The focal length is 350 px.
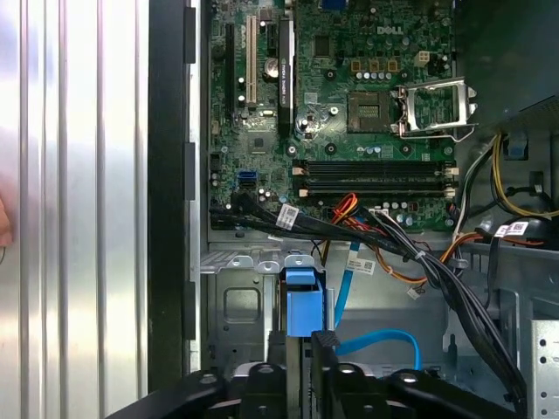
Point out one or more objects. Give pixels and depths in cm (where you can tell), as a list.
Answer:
- cage [234,306]: 35.3 cm
- blue flat data wire [384,334]

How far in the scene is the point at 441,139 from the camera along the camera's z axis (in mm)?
345

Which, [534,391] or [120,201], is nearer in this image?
[534,391]

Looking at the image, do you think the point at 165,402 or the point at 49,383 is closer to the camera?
the point at 165,402

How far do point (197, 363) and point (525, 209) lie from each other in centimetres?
35.0

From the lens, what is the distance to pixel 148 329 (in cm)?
18.3

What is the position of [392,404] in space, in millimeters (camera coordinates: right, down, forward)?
(36, 60, 108)

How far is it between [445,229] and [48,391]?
0.44m

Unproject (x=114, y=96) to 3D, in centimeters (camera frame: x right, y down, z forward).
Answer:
(-17.0, -12.2, 35.9)

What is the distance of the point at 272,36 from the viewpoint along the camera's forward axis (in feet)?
1.11

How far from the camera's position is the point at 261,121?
0.34 metres

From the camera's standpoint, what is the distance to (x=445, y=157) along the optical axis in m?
0.34

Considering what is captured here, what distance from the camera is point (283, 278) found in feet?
0.68

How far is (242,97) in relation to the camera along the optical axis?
33.4 cm

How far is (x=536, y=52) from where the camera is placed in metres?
0.25

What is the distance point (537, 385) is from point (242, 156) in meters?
0.28

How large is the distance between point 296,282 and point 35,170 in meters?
0.32

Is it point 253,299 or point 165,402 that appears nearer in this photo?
point 165,402
